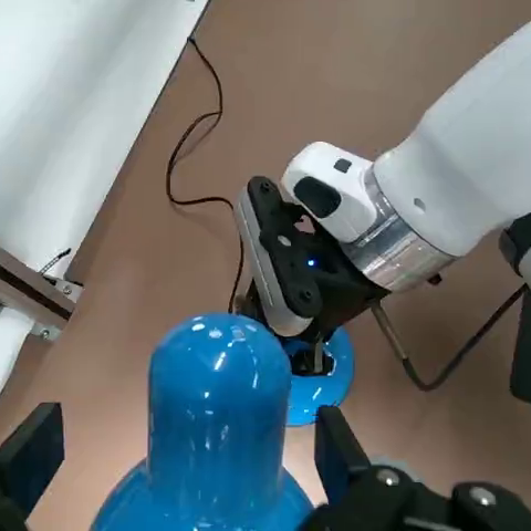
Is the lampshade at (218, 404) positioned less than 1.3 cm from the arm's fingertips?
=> no
